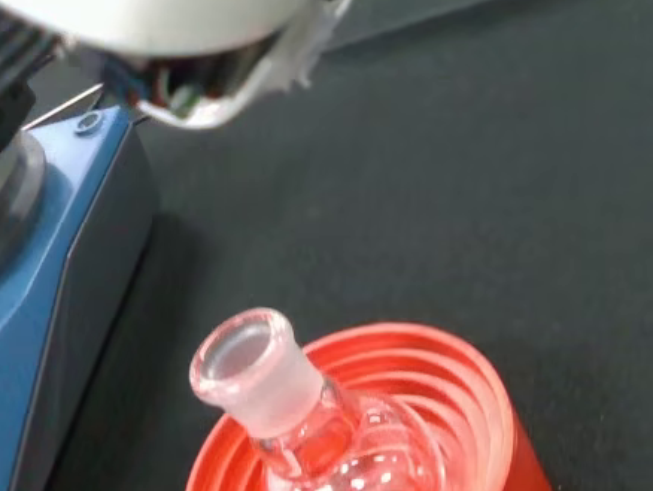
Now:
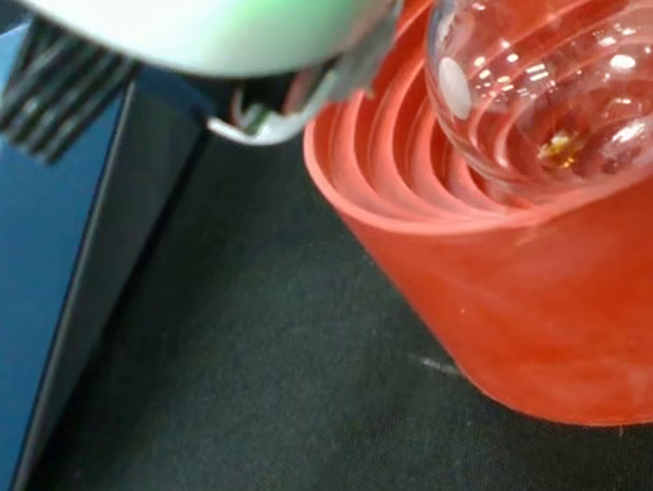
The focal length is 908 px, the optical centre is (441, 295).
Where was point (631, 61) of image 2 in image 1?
[387, 488]
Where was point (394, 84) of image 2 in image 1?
[241, 469]
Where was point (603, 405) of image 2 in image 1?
out of view
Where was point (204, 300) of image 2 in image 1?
out of view
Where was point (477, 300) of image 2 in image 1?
out of view
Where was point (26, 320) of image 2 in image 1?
out of view
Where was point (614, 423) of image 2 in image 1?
out of view
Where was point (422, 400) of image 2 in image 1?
out of view
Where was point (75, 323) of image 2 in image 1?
out of view
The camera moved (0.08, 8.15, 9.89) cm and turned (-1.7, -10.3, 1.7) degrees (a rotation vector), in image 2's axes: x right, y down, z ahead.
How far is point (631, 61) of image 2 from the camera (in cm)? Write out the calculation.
Match in image 1: (387, 488)
Lens distortion: small
With the camera's turn undone = (387, 488) rotated by (1.7, 10.3, -1.7) degrees = (556, 460)
Shift in y = 460 - 61 = 399 px
Pixels from centre = 460 - 295 = 165 px
Depth = (focal length × move down - pixels from centre × move ahead) / shift = (908 × 8.15 - 165 × 9.89) / 399 = (7400.2 - 1631.85) / 399 = 5768.35 / 399 = 14.5 cm
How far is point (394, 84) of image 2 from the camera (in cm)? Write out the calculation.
Match in image 1: (241, 469)
Lens distortion: small
With the camera's turn undone = (241, 469) rotated by (1.7, 10.3, -1.7) degrees = (413, 441)
Shift in y = 441 - 84 = 357 px
Pixels from centre = 441 - 295 = 146 px
Depth = (focal length × move down - pixels from centre × move ahead) / shift = (908 × 8.15 - 146 × 9.89) / 357 = (7400.2 - 1443.94) / 357 = 5956.26 / 357 = 16.7 cm
